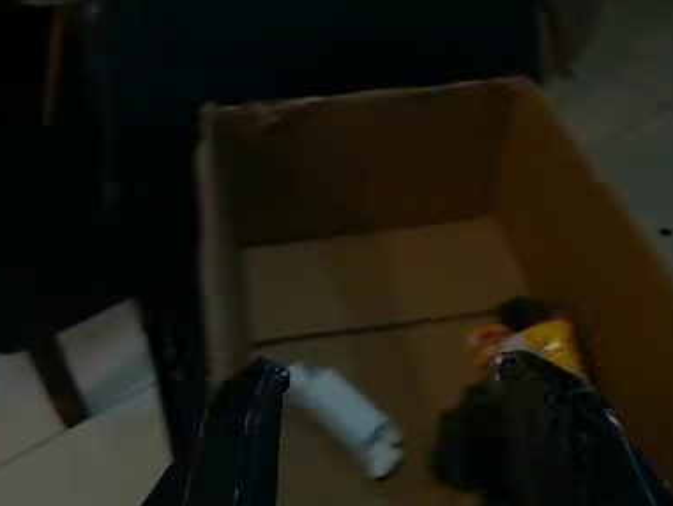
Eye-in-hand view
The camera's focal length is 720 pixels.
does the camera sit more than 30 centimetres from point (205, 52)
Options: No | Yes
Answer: Yes
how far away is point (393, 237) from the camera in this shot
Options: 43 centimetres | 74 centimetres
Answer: 74 centimetres
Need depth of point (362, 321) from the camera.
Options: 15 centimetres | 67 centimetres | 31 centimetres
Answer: 67 centimetres
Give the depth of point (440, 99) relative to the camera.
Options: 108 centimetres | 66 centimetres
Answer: 66 centimetres
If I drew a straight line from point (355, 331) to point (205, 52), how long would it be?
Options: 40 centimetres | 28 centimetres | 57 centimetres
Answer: 28 centimetres
